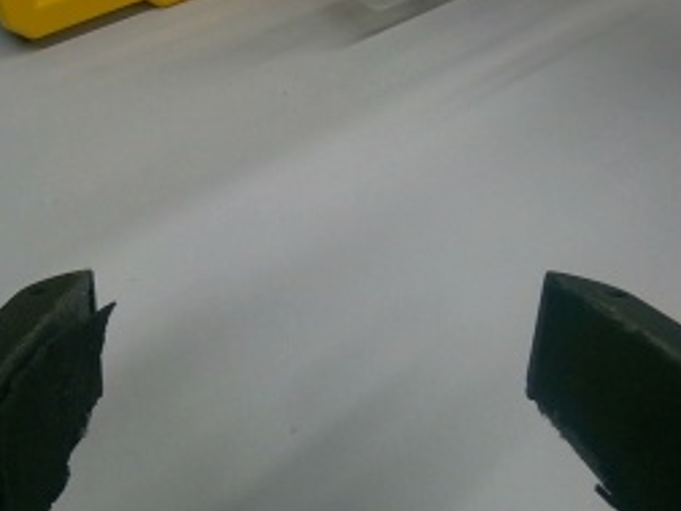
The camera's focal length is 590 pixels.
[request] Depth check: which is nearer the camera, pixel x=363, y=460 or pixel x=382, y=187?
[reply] Pixel x=363, y=460.
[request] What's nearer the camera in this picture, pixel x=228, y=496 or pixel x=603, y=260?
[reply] Pixel x=228, y=496.
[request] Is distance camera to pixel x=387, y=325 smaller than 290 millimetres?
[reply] Yes.
